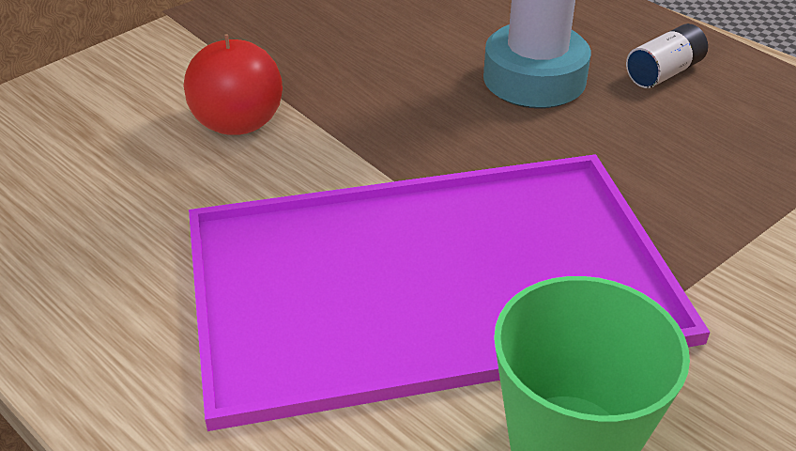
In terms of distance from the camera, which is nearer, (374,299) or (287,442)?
(287,442)

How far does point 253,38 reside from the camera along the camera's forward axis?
786 millimetres

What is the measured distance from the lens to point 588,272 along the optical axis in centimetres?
56.5

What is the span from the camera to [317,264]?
57.0cm

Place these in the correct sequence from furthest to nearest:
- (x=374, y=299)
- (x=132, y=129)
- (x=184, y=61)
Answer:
(x=184, y=61) > (x=132, y=129) > (x=374, y=299)

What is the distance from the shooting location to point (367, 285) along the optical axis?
0.556m

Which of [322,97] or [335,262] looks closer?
[335,262]

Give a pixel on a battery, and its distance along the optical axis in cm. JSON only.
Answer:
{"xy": [666, 55], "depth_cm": 71.1}

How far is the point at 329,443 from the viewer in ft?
1.555

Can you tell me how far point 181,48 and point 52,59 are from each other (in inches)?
8.61

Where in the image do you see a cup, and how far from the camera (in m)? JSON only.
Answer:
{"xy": [587, 365], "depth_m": 0.479}

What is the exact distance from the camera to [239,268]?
568mm

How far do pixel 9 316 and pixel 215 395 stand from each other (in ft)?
0.472

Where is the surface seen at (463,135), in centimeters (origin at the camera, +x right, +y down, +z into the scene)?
(4.8, -6.6, 67.9)

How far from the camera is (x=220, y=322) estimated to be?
53.3 centimetres

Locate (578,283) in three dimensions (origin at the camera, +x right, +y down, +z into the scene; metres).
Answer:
(0.089, 0.028, 0.455)

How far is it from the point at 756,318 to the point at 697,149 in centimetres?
16.7

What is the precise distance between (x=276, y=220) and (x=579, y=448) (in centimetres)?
27.0

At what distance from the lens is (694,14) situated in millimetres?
2776
